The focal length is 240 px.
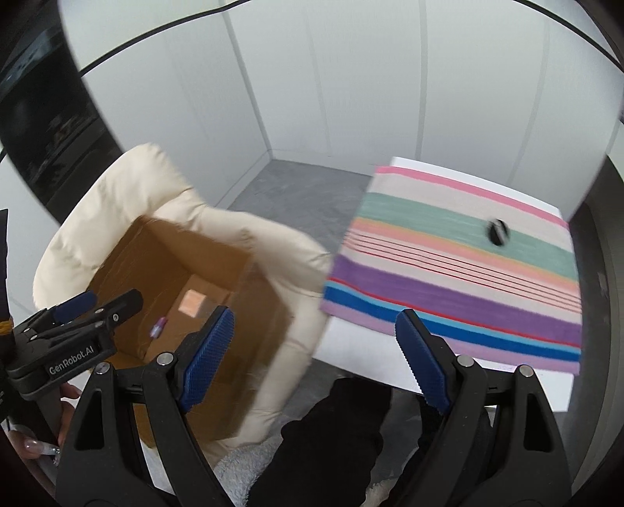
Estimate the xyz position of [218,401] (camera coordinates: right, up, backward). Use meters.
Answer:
(-0.122, -0.201, -0.248)

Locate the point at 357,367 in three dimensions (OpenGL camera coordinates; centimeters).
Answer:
(6.9, -18.5, -33.4)

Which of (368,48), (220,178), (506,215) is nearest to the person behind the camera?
(506,215)

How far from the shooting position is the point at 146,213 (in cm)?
46.4

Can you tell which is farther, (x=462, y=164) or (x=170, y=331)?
(x=462, y=164)

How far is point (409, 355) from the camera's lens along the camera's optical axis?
0.096m

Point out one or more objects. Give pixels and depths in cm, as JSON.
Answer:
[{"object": "striped cloth", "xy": [460, 273], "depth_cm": 38.4}]

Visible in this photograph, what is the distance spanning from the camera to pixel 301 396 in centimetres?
70.1

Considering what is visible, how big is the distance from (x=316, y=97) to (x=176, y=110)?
2.087 feet

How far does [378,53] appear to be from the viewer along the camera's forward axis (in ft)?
2.201

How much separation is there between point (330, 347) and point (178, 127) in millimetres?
1018

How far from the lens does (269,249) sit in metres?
0.433

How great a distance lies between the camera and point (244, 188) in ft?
4.422

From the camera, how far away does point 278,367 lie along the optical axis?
0.398 metres

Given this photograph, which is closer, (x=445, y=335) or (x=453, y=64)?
(x=445, y=335)

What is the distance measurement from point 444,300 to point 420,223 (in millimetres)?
172

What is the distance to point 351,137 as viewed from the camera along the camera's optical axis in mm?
1084

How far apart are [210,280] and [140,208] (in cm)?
24.2
